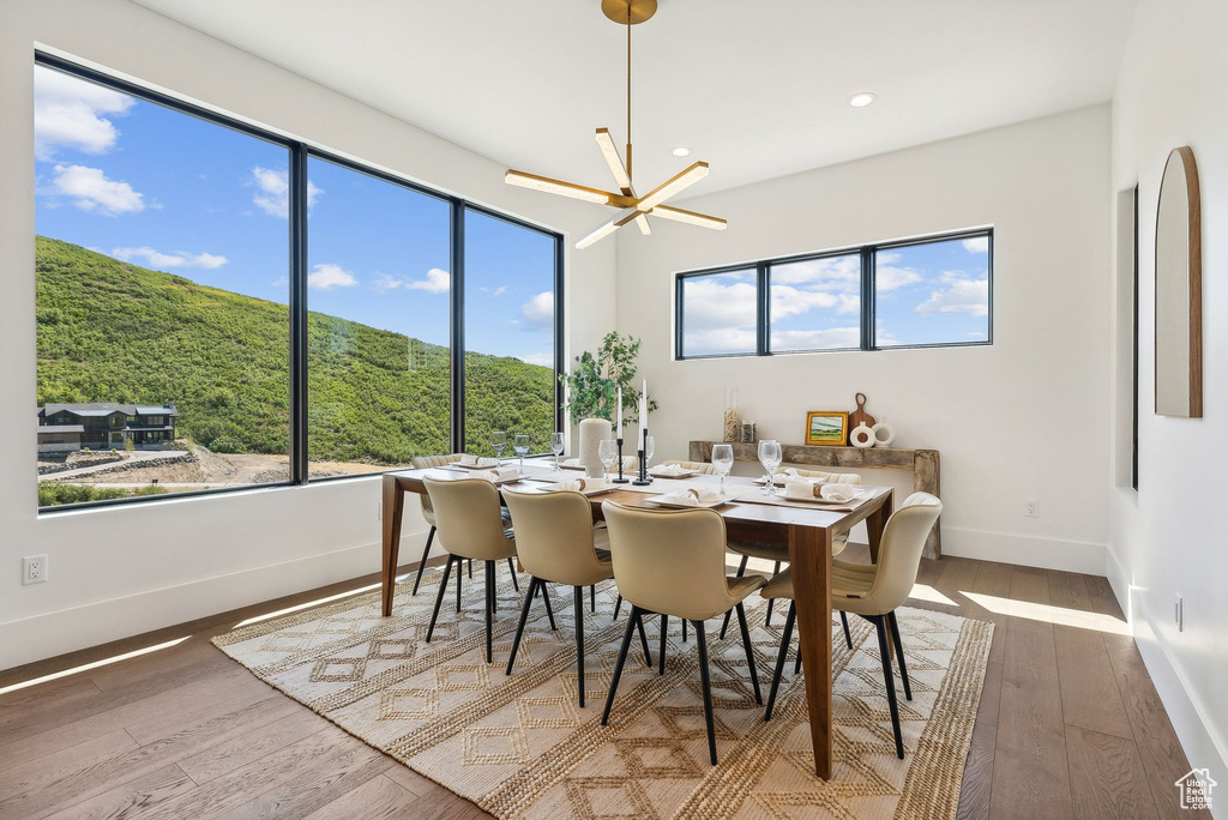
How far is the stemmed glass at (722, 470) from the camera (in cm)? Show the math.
Edges: (722, 443), (722, 495)
Physical size: about 22.4 cm
Apparent size = 495 - 443 = 52 px
Focal length: about 600 px
Depth = focal length * physical size / apparent size = 600 * 22.4 / 52 = 258.5 cm
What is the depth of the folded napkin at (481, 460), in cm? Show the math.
Edges: (460, 459), (498, 463)
Physical size: about 21.3 cm
Apparent size = sqrt((498 - 460)^2 + (463 - 459)^2) = 38 px
Depth = focal length * physical size / apparent size = 600 * 21.3 / 38 = 336.3 cm
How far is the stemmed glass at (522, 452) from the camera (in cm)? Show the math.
Edges: (520, 433), (520, 472)
Physical size: about 19.5 cm
Apparent size = 472 - 433 = 39 px
Depth = focal length * physical size / apparent size = 600 * 19.5 / 39 = 300.0 cm
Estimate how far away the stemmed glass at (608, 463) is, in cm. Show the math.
Edges: (607, 439), (606, 480)
Physical size: about 20.3 cm
Apparent size = sqrt((607 - 606)^2 + (480 - 439)^2) = 41 px
Depth = focal length * physical size / apparent size = 600 * 20.3 / 41 = 297.1 cm
